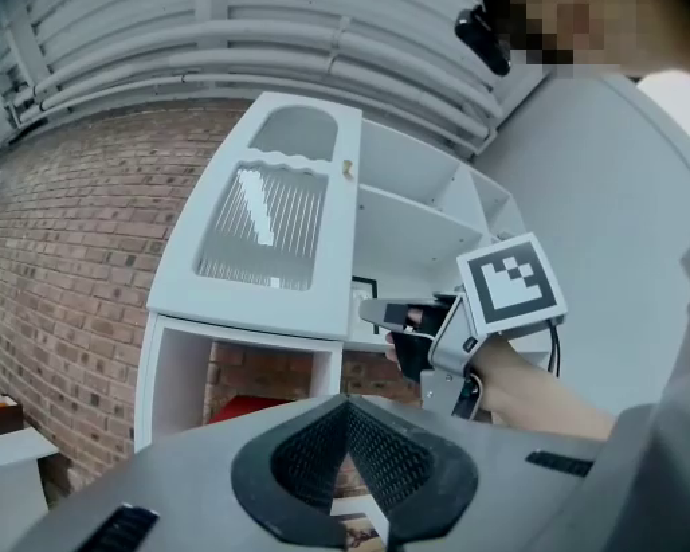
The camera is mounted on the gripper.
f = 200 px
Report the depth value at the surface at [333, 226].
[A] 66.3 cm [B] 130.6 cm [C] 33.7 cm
[C]
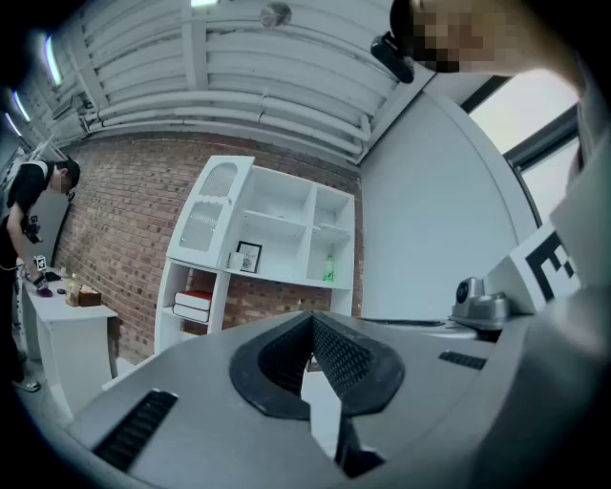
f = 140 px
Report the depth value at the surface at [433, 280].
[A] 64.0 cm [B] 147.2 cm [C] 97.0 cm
[A]
